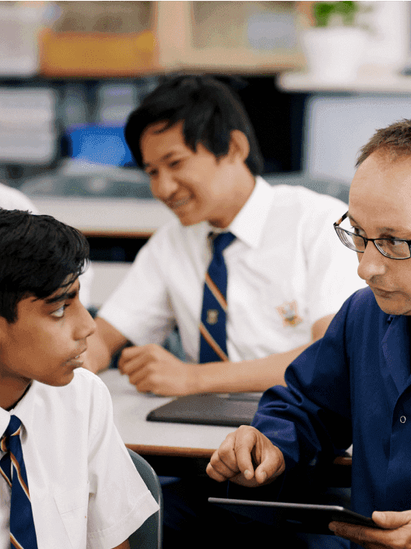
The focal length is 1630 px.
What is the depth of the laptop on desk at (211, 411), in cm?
245.8
